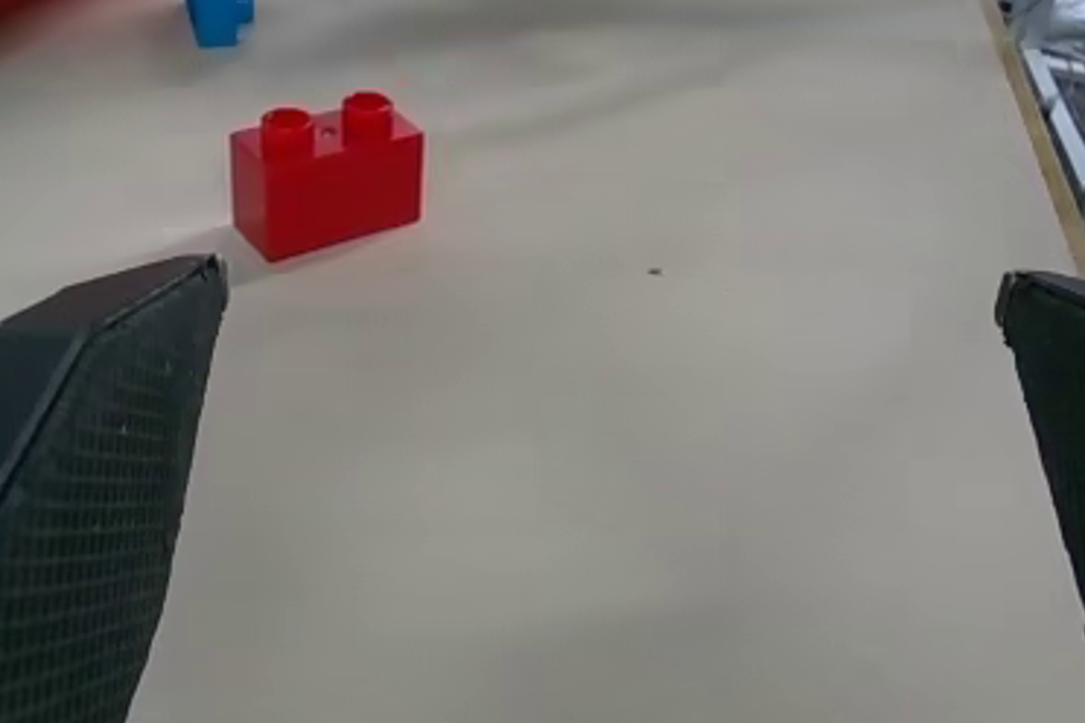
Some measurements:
Q1. Planning a pinch grasp on the red block seen at (319, 182): how wide is it? (in meters)
A1. 0.023 m

Q2. Which of the blue block seen at (223, 7) and the red block seen at (319, 182) is at the front, depth-wise?
A2. The red block

Q3. The red block seen at (319, 182) length? (in meters)
A3. 0.035 m

